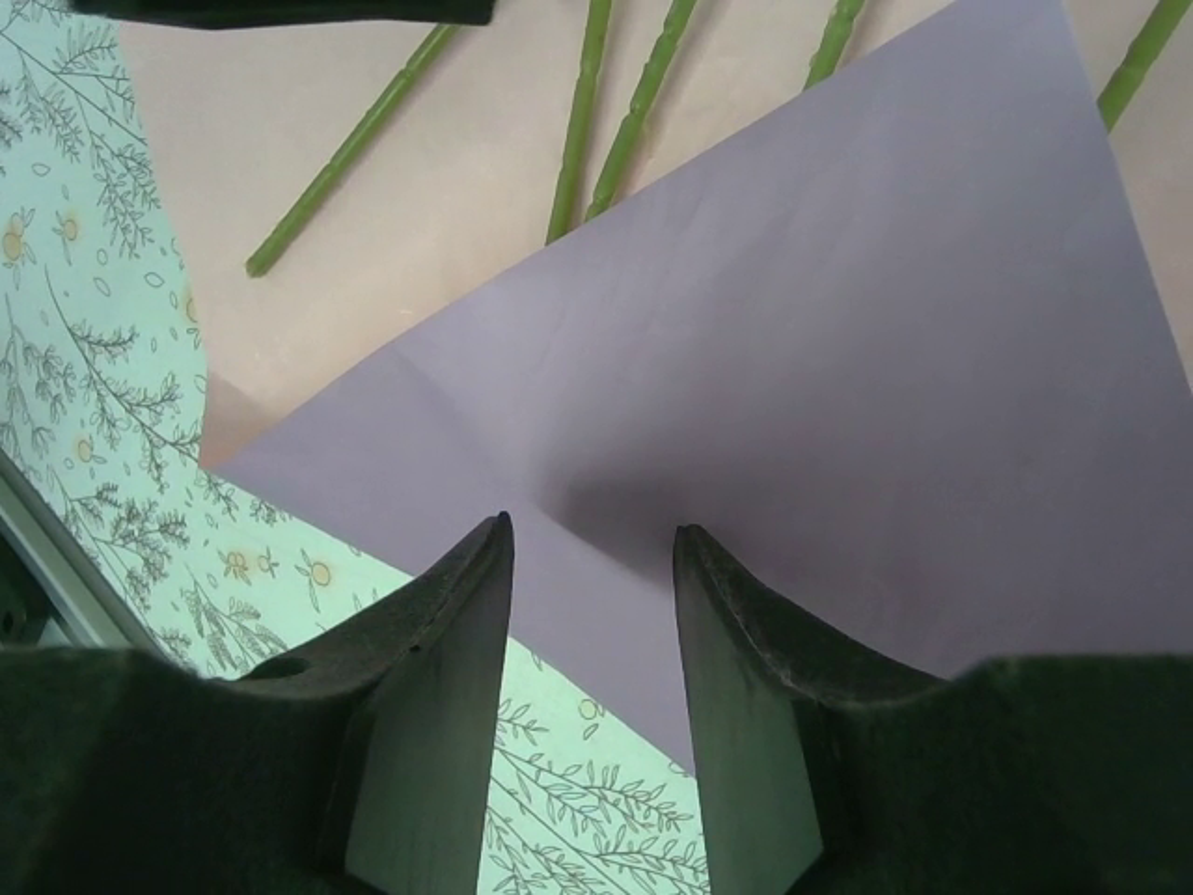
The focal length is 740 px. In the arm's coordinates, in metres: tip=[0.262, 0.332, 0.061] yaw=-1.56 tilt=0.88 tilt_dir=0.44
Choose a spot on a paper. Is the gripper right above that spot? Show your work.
Paper: pixel (867, 345)
Where the gripper would land: (671, 505)
Gap right in the picture: about 0.047 m
Gap up in the picture: about 0.040 m
Picture right, in the arm's axes = (cos(yaw), sin(yaw)) = (cos(-1.56), sin(-1.56)) = (0.011, -1.000)
Picture up, in the arm's axes = (-sin(yaw), cos(yaw)) = (1.000, 0.011)
Move = gap right * picture right + gap up * picture up = 0.047 * (0.011, -1.000) + 0.040 * (1.000, 0.011) = (0.041, -0.047) m
Goal = tip + move = (0.262, 0.332) + (0.041, -0.047) = (0.303, 0.285) m
Distance to move = sqrt(0.041^2 + (-0.047)^2) = 0.062 m
Lined up (within 0.02 m)? 0.062 >= 0.02, so no
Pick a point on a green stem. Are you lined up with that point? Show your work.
Green stem: pixel (291, 224)
Where the gripper would land: (671, 505)
Gap right in the picture: about -0.128 m
Gap up in the picture: about 0.081 m
Picture right, in the arm's axes = (cos(yaw), sin(yaw)) = (cos(-1.56), sin(-1.56)) = (0.011, -1.000)
Picture up, in the arm's axes = (-sin(yaw), cos(yaw)) = (1.000, 0.011)
Move = gap right * picture right + gap up * picture up = -0.128 * (0.011, -1.000) + 0.081 * (1.000, 0.011) = (0.080, 0.129) m
Goal = tip + move = (0.262, 0.332) + (0.080, 0.129) = (0.342, 0.461) m
Distance to move = sqrt(0.080^2 + 0.129^2) = 0.152 m
Lined up (within 0.02 m)? 0.152 >= 0.02, so no
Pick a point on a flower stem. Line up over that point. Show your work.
Flower stem: pixel (603, 27)
Where the gripper would land: (671, 505)
Gap right in the picture: about -0.016 m
Gap up in the picture: about 0.118 m
Picture right, in the arm's axes = (cos(yaw), sin(yaw)) = (cos(-1.56), sin(-1.56)) = (0.011, -1.000)
Picture up, in the arm's axes = (-sin(yaw), cos(yaw)) = (1.000, 0.011)
Move = gap right * picture right + gap up * picture up = -0.016 * (0.011, -1.000) + 0.118 * (1.000, 0.011) = (0.118, 0.017) m
Goal = tip + move = (0.262, 0.332) + (0.118, 0.017) = (0.380, 0.349) m
Distance to move = sqrt(0.118^2 + 0.017^2) = 0.119 m
Lined up before the move (within 0.02 m)? 0.119 >= 0.02, so no
